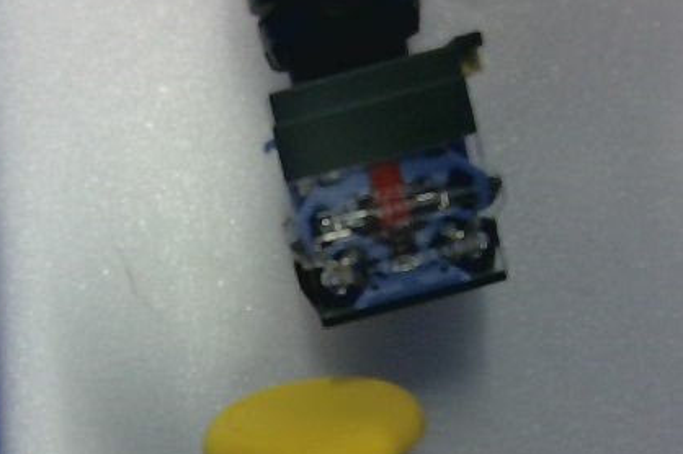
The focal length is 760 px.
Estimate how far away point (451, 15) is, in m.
0.162
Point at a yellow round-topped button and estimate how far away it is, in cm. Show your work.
Position in the image: (317, 428)
Opposite edges: (205, 443), (423, 419)
Span in the image = √((423 − 205)² + (443 − 419)²) = 219 px
Physical span ≈ 4.2 cm
Depth = focal length × physical span / span in the image = 760 × 4.2 / 219 = 14.6 cm
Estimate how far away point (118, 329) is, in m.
0.171
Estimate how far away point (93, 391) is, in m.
0.172
